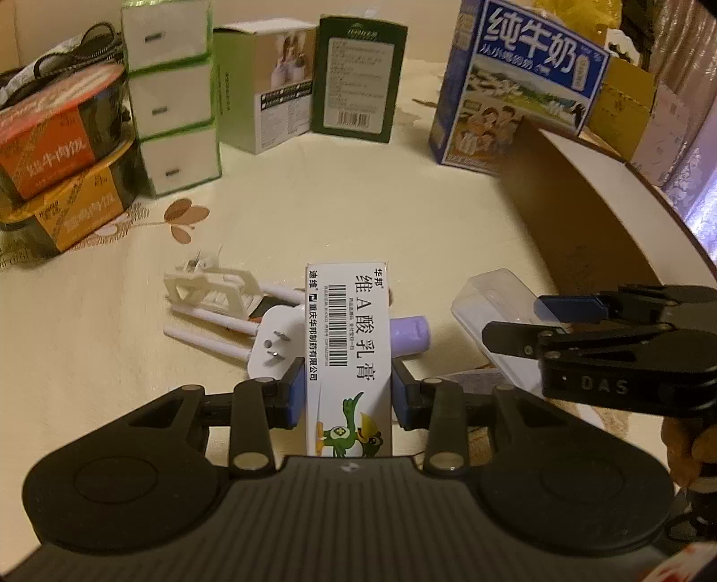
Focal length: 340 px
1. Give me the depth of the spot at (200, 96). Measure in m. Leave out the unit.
0.307
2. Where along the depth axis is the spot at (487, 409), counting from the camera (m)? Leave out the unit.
0.089
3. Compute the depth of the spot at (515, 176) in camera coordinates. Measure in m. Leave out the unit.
0.432
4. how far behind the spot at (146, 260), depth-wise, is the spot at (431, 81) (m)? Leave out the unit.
0.550
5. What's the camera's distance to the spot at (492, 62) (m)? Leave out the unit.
0.349
